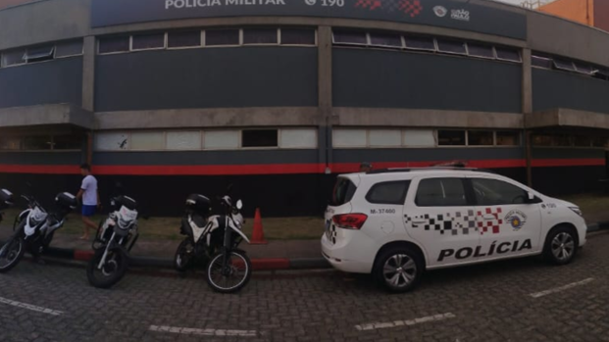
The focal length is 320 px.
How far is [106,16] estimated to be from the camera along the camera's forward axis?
11193 millimetres

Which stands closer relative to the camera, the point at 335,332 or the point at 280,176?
the point at 335,332

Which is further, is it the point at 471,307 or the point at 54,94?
the point at 54,94

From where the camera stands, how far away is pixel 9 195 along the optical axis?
21.4ft

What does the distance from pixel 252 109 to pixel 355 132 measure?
3.66 meters

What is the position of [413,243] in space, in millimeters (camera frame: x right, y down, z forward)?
(1559, 1038, 4715)

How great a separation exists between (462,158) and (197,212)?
419 inches

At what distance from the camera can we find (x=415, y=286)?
4.67 m

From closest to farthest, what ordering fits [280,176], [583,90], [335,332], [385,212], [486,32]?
[335,332] < [385,212] < [280,176] < [486,32] < [583,90]

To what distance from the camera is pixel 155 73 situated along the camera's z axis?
1098cm

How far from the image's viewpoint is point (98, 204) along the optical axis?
781cm

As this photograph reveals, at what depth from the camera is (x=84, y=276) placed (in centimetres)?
538

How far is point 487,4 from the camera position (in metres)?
13.0

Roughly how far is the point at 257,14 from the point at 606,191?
707 inches

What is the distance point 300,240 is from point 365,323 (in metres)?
3.99

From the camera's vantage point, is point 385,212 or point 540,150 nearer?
point 385,212

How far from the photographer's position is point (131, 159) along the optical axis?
36.2 feet

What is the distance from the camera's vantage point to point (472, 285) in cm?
474

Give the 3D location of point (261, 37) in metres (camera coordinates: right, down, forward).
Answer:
(-1.51, -4.64, 11.04)

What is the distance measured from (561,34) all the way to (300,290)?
17.1m

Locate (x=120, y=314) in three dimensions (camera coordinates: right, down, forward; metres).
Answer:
(-2.25, 1.74, 3.91)

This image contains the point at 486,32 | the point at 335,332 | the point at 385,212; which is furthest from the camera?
the point at 486,32

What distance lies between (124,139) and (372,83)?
29.5 ft
